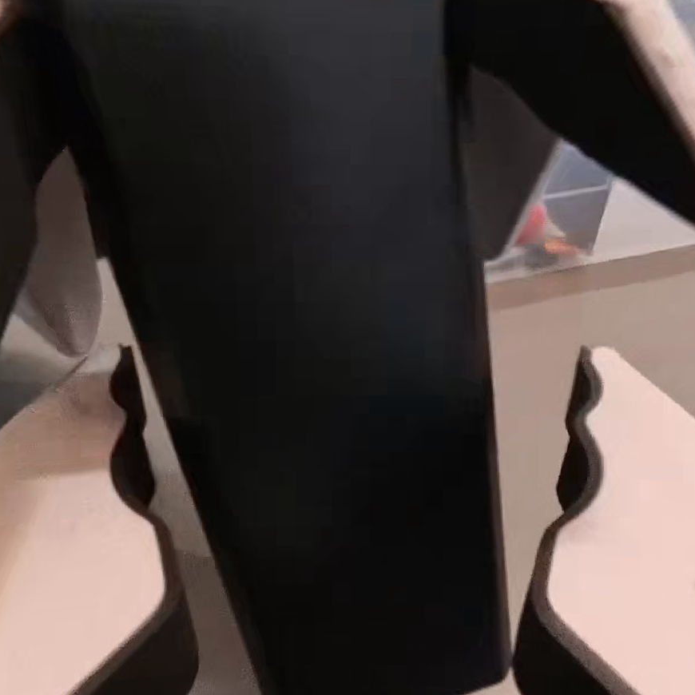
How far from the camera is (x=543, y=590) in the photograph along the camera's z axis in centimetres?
7.2

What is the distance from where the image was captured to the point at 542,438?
27.2 cm

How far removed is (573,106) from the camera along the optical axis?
0.250ft

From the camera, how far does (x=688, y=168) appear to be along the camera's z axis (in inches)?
2.60

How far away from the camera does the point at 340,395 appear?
9.6 cm

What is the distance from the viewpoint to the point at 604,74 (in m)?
0.07

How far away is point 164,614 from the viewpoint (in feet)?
0.23

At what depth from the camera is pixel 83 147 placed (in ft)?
0.27

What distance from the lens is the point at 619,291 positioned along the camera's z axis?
354mm
